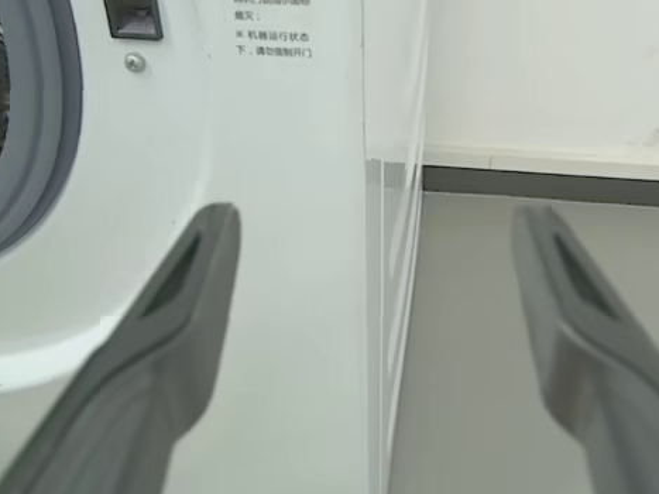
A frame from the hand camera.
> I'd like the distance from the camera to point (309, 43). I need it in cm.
26.3 cm
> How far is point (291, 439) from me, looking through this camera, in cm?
42.8 cm
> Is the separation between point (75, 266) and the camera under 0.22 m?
no
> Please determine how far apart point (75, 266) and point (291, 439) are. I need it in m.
0.161 m
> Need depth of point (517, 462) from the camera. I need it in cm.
66.5 cm
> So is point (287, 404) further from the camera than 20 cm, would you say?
yes
